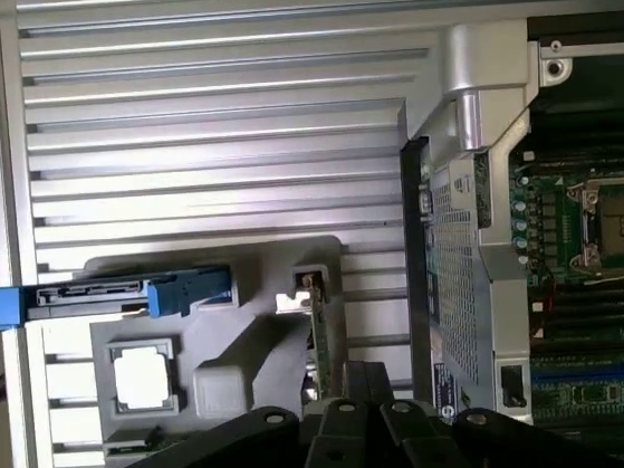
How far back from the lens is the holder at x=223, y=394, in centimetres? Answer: 23.0 centimetres
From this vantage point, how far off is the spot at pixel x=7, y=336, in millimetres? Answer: 388 millimetres
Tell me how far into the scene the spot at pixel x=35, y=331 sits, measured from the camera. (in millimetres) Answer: 389 millimetres
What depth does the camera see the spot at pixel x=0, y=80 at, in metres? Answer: 0.394 metres
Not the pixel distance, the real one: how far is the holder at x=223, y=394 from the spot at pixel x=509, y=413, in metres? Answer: 0.142 metres
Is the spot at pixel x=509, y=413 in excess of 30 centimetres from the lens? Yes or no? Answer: no
